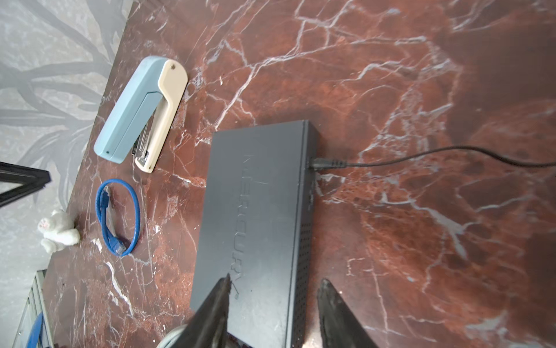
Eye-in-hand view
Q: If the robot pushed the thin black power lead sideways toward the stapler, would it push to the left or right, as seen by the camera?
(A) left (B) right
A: A
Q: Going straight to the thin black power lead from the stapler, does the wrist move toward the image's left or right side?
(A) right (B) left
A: A
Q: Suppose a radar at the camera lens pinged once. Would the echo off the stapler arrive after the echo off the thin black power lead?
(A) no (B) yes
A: B
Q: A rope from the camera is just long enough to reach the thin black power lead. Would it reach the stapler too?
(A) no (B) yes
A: A
